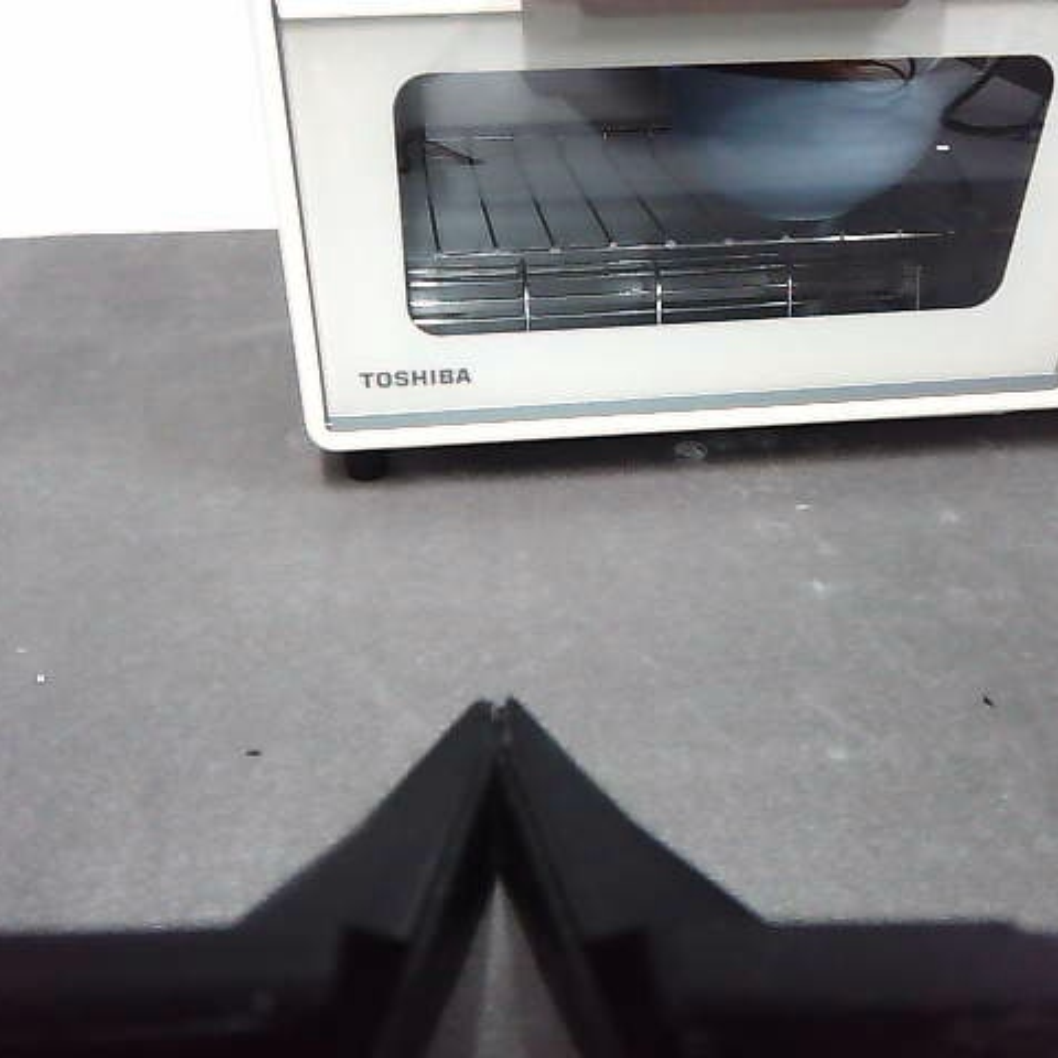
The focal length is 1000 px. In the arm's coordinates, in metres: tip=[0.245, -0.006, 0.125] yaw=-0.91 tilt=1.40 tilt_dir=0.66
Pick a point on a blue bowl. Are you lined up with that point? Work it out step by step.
Blue bowl: pixel (810, 137)
Going straight down, the gripper lands: below the picture
Error right in the picture ≈ 0.104 m
Error up in the picture ≈ 0.257 m
Picture right, in the arm's axes = (cos(yaw), sin(yaw)) = (cos(-0.91), sin(-0.91)) = (0.614, -0.790)
Picture up, in the arm's axes = (-sin(yaw), cos(yaw)) = (0.790, 0.614)
Move = error right * picture right + error up * picture up = 0.104 * (0.614, -0.790) + 0.257 * (0.790, 0.614) = (0.267, 0.076) m
Target = tip + move = (0.245, -0.006) + (0.267, 0.076) = (0.512, 0.070) m
Distance to move = sqrt(0.267^2 + 0.076^2) = 0.278 m
Lined up (within 0.02 m)? 0.278 >= 0.02, so no
